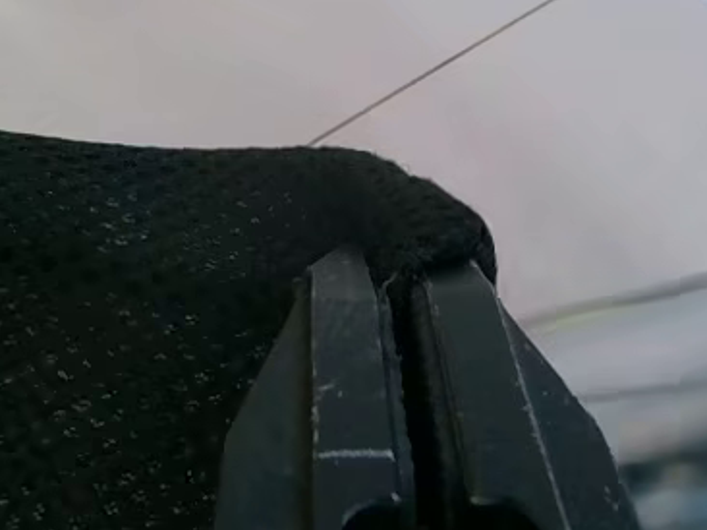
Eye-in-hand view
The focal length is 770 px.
Judging by eye, the surface at (537, 254) is 327 mm from the camera.
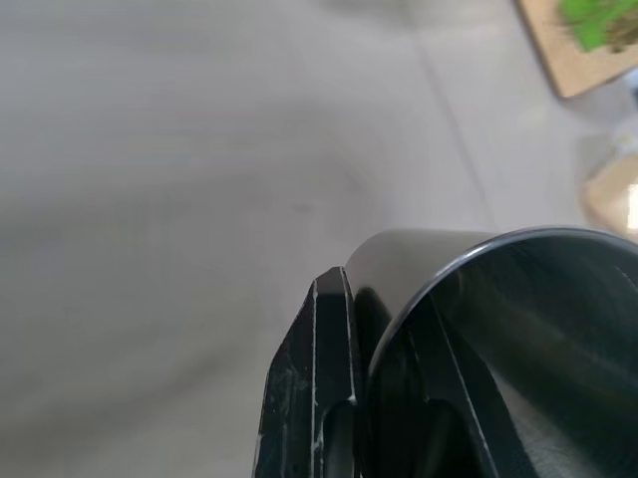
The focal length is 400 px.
Judging by eye, the surface at (391, 357) is 64 mm from the camera.
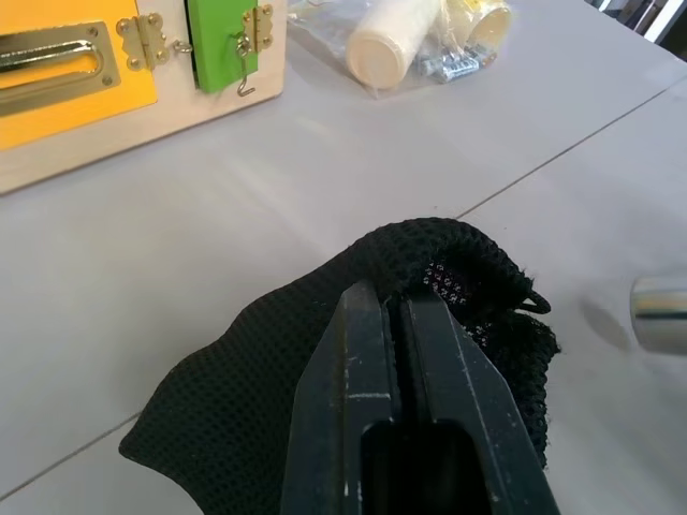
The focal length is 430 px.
Judging by eye, the surface at (192, 263) is 239 mm from the camera.
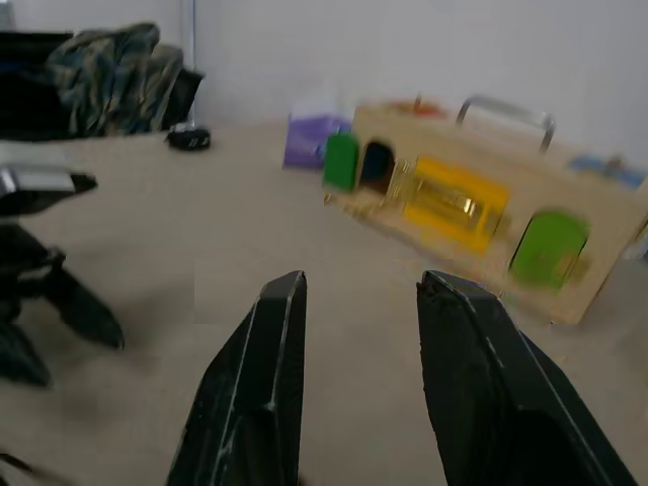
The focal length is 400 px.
Judging by eye, the wooden box near (465, 218) is 404 mm from the camera.
